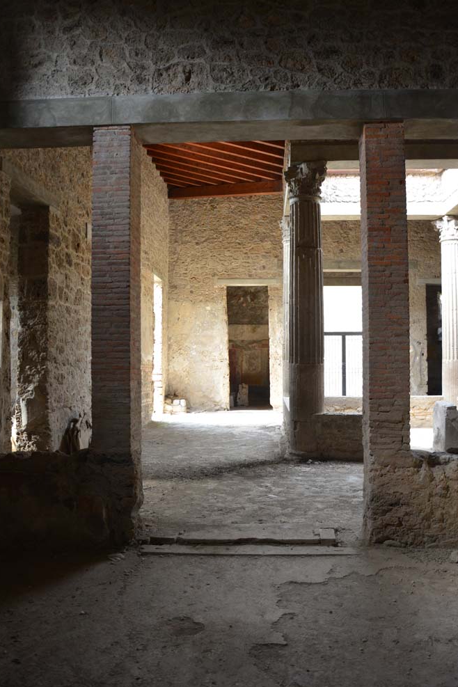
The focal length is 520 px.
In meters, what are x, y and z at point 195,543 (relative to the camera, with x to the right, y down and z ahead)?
(-0.29, 1.72, 4.51)

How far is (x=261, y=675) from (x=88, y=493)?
227 centimetres

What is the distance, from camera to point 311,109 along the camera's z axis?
4.52 meters

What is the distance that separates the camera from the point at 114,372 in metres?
4.63

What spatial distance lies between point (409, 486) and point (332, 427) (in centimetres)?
358

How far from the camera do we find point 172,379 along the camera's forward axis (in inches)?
566

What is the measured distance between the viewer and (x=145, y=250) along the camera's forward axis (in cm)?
1172

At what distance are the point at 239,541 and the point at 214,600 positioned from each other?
950 mm

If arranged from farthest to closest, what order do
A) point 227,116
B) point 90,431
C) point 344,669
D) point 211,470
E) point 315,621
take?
point 90,431 → point 211,470 → point 227,116 → point 315,621 → point 344,669

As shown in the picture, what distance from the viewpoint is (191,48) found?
4.56m

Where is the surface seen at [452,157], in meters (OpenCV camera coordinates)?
(2.69, -2.23, 6.27)

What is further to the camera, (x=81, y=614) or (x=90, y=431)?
(x=90, y=431)

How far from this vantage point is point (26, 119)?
4.59 meters

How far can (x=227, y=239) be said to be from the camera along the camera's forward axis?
47.2 ft

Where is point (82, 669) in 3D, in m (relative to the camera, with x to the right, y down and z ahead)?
(-0.78, 1.73, 2.78)

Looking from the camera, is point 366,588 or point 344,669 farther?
point 366,588

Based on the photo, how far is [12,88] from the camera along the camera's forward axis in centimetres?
464

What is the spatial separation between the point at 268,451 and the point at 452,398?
5616mm

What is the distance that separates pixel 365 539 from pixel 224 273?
34.8ft

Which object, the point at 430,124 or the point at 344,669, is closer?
the point at 344,669

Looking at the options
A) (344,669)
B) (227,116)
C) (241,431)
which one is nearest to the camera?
(344,669)

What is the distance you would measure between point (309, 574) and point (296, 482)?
265cm

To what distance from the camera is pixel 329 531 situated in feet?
15.3
